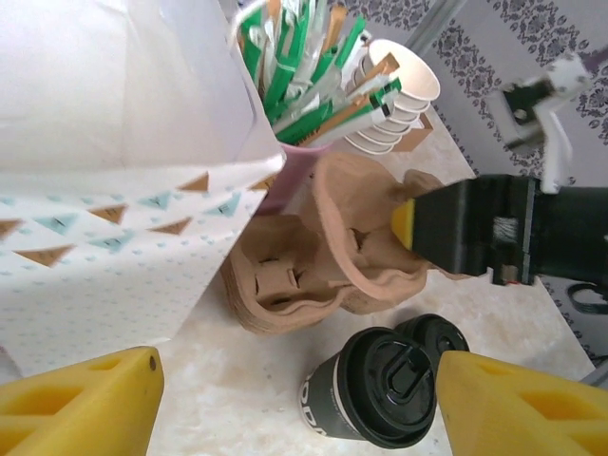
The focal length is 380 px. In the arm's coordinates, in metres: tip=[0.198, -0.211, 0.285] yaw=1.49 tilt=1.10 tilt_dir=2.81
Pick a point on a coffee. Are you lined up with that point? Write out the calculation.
Coffee: pixel (380, 391)
Going straight down, the gripper lands at: (151, 441)
Gap right in the image ≈ 0.136 m
Gap up in the image ≈ 0.030 m
Image right, in the arm's axes = (cos(yaw), sin(yaw)) = (cos(1.49), sin(1.49)) = (0.081, 0.997)
Image up, in the arm's axes = (-sin(yaw), cos(yaw)) = (-0.997, 0.081)
Move = gap right · image right + gap up · image up = 0.136 · (0.081, 0.997) + 0.030 · (-0.997, 0.081) = (-0.019, 0.138) m
Goal = tip + move = (0.198, -0.211) + (-0.019, 0.138) = (0.179, -0.073) m
Distance to move = √((-0.019)² + 0.138²) = 0.139 m
Lined up (within 0.02 m)? 0.139 ≥ 0.02, so no
